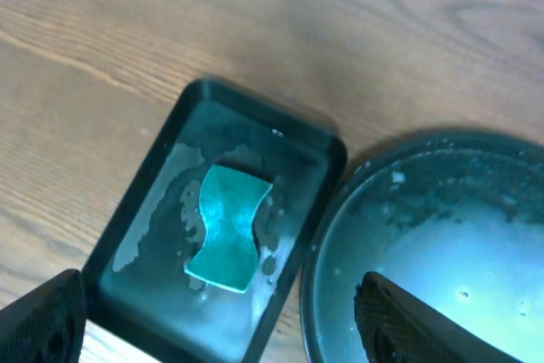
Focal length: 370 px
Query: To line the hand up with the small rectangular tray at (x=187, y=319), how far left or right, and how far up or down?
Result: The in-plane displacement between the gripper axis and the small rectangular tray amounts to 34mm to the left and 238mm down.
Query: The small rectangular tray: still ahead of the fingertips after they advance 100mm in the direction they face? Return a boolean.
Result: true
